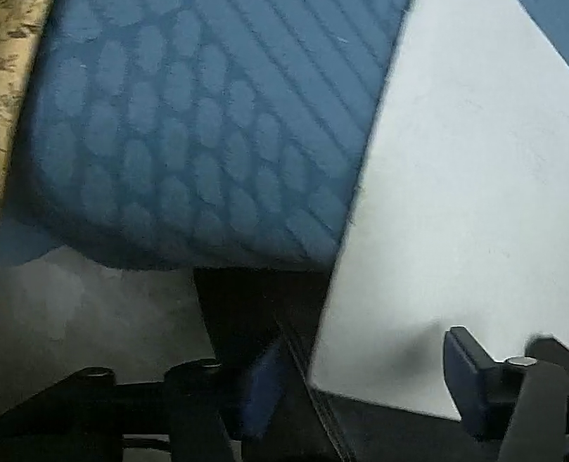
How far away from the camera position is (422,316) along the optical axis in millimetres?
186

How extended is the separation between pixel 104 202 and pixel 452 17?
15.9 centimetres

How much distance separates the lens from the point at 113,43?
126 millimetres

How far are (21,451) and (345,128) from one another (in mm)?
138

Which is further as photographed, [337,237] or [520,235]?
[520,235]

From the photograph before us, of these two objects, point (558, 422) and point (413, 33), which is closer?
point (558, 422)

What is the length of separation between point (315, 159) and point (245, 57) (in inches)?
1.52

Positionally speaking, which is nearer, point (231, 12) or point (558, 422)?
point (558, 422)

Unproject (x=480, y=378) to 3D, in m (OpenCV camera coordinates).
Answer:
(0.041, 0.032, 0.105)

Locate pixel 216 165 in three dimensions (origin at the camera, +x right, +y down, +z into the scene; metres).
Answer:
(-0.019, -0.018, 0.143)

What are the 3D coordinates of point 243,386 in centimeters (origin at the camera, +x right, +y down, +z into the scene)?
(-0.8, 2.9, 9.6)

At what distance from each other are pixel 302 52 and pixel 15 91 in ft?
0.301

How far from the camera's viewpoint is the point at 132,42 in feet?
0.423

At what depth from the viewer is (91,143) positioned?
124mm

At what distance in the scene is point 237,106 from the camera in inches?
5.79

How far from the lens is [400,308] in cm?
18.1

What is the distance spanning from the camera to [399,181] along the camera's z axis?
182 mm

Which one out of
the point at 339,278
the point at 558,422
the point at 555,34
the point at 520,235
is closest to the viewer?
the point at 558,422

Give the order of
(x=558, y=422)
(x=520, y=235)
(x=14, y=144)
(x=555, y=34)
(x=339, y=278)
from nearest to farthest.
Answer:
(x=558, y=422) → (x=14, y=144) → (x=339, y=278) → (x=520, y=235) → (x=555, y=34)

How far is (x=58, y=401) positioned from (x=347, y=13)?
15.0cm

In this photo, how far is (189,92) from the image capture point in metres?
0.139

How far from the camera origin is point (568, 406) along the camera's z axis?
81 millimetres
